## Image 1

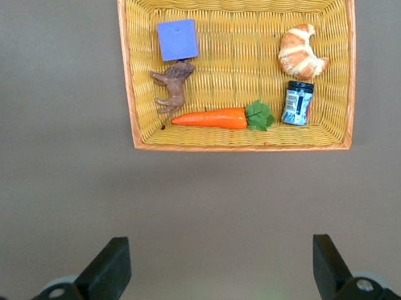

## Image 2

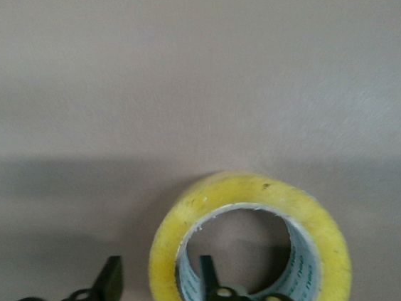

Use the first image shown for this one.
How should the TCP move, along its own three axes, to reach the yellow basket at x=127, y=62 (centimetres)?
Left by 18.2 cm / up by 12.6 cm / forward by 38.1 cm.
